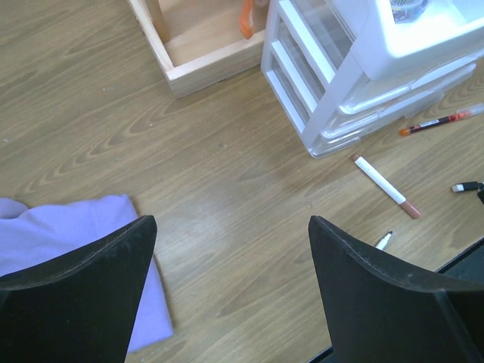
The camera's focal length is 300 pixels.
(1) If I crop the image to keep only what lies left of the gripper, will the white pen at column 383, row 240 still be in the crop?
Solution: No
(2) Taking max over x of the image's centre point and the white pen at column 383, row 240, which would be picked, the centre or the object?
Solution: The object
